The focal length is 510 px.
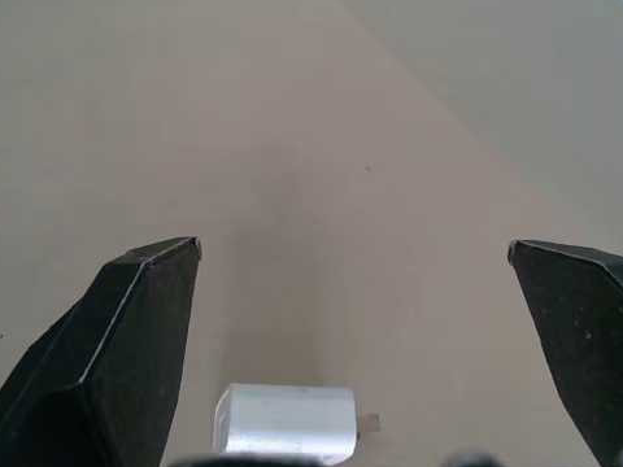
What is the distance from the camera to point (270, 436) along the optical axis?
0.164 metres

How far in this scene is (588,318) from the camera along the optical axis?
78 millimetres

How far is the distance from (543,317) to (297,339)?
12.0cm

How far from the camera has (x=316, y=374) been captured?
19.4cm

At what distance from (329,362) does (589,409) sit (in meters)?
0.126

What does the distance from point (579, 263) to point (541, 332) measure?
0.019 meters

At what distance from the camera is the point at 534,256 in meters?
0.094

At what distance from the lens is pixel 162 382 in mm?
82

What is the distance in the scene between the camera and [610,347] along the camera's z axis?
0.073m

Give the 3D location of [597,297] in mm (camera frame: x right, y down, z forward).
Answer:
(42, 10, 76)

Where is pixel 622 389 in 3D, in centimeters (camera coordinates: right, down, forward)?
(4.3, 2.2, 7.1)

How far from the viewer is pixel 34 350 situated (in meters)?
0.064

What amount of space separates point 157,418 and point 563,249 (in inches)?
2.83

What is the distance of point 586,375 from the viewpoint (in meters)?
0.079

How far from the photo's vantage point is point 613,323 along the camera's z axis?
0.072 meters

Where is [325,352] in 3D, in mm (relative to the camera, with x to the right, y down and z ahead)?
(5, 45, 199)
